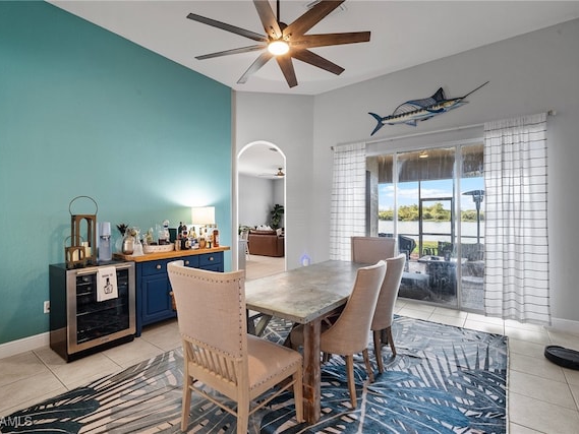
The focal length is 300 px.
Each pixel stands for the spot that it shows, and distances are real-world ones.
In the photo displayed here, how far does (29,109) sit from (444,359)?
4.36 meters

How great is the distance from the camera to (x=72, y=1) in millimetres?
2836

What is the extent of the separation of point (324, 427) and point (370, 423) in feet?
0.95

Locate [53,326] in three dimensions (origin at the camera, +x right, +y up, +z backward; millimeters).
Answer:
(-2215, -1030, -2780)

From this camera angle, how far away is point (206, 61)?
397 cm

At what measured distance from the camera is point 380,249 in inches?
129

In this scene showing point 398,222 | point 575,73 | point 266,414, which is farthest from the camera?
point 398,222

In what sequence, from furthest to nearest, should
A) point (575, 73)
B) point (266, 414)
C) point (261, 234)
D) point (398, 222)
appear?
1. point (261, 234)
2. point (398, 222)
3. point (575, 73)
4. point (266, 414)

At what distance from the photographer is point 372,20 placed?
3.11 meters

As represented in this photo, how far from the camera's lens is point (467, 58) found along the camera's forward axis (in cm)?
377

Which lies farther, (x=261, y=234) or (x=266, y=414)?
(x=261, y=234)

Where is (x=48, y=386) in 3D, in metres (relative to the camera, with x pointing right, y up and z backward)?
(-1.77, -1.25, -2.18)

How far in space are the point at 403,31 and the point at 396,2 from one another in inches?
21.2

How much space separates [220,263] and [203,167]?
1440mm

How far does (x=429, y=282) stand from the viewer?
4.17 m

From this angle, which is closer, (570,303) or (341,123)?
(570,303)

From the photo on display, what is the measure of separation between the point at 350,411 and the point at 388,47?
12.6 feet

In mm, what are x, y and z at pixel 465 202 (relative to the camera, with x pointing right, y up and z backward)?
(2262, 184, -3836)

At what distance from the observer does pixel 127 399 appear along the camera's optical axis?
201cm

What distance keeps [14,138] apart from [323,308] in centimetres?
306

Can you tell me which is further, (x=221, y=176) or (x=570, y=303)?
(x=221, y=176)

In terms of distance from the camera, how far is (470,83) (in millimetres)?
3758

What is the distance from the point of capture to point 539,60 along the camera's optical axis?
3.35 meters
